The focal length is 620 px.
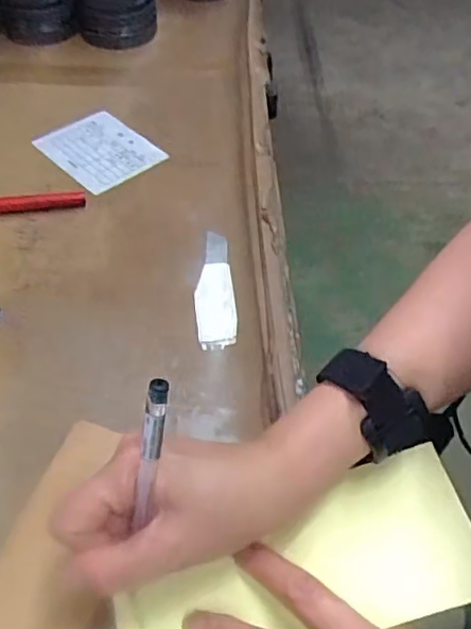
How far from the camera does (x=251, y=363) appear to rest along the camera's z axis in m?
0.414

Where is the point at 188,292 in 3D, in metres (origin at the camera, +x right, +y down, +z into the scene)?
(-0.036, -0.016, 0.462)

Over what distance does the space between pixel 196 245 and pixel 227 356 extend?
0.118m

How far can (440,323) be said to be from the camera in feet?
1.048

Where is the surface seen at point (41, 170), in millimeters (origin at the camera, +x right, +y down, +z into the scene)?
(-182, -135, 568)

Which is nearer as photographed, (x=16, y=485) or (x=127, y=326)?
(x=16, y=485)

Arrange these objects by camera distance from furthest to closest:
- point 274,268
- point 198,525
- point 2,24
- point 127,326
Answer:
point 2,24 → point 274,268 → point 127,326 → point 198,525

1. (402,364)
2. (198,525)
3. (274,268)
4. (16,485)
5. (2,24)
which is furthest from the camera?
(2,24)

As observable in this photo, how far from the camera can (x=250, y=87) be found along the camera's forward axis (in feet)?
2.196

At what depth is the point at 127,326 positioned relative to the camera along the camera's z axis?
44.0 centimetres

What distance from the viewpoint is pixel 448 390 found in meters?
0.329

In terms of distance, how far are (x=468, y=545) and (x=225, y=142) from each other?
1.353 ft

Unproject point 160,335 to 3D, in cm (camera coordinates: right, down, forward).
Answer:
(-5.4, 1.5, 43.9)

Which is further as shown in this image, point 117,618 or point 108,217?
point 108,217

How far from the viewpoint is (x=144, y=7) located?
0.748 m

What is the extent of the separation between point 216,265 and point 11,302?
15.8 cm

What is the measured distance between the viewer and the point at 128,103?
25.75 inches

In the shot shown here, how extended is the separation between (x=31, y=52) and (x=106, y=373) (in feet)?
1.616

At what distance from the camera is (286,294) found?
47.3cm

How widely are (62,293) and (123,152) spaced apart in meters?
0.189

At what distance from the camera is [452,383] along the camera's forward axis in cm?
32.7

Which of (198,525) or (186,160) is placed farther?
(186,160)
